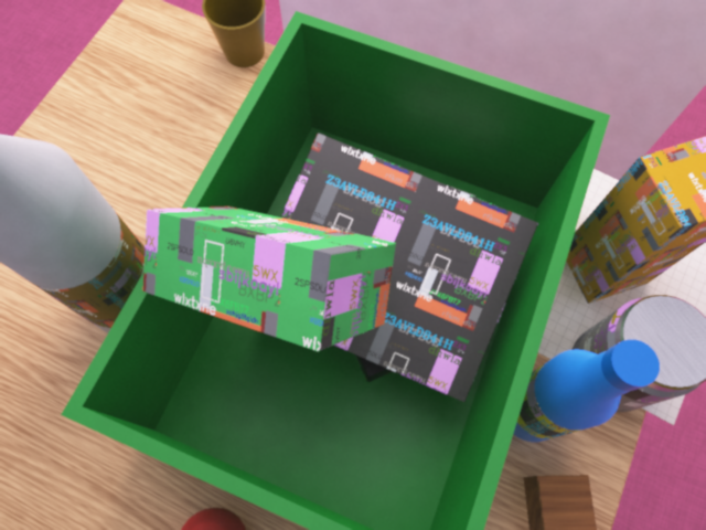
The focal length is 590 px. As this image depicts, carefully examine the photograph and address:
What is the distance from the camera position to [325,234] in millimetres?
426

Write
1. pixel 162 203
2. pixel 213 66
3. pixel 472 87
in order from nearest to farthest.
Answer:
pixel 472 87
pixel 162 203
pixel 213 66

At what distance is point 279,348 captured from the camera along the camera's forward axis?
60.5 centimetres

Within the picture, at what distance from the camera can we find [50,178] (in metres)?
0.392

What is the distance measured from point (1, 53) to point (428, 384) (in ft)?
5.663

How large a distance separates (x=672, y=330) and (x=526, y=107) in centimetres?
22.8

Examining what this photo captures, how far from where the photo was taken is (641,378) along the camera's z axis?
0.368 meters

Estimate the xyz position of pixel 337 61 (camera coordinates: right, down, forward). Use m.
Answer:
(-0.016, -0.199, 0.576)

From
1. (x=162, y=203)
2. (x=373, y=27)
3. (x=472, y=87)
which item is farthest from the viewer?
(x=373, y=27)

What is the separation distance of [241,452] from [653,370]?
375 millimetres

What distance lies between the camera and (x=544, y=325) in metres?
0.443

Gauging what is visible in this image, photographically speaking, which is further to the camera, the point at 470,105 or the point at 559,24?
the point at 559,24

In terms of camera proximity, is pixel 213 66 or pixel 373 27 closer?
pixel 213 66

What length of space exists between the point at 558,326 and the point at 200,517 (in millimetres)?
395

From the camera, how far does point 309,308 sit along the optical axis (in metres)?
0.369

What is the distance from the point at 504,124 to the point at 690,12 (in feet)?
1.626

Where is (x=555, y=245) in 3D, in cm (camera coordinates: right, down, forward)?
(16.1, -1.5, 46.8)

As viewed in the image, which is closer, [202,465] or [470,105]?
[202,465]

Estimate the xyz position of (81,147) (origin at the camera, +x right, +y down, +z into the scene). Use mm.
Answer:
(-321, -139, 695)

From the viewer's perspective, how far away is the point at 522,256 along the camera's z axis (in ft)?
1.712

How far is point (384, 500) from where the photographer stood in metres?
0.553

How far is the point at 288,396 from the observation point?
58.7cm

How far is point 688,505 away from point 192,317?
1201 mm
